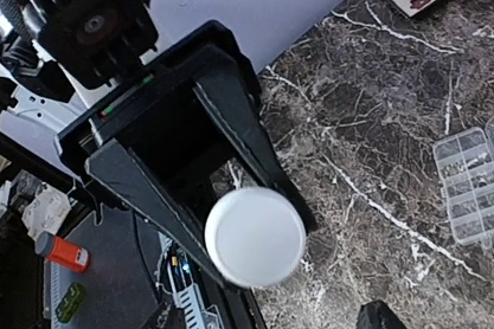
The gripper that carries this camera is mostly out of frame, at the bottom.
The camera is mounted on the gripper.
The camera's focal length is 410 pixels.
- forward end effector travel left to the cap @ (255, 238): 1.0 in
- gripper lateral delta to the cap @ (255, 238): left: 0.2 in
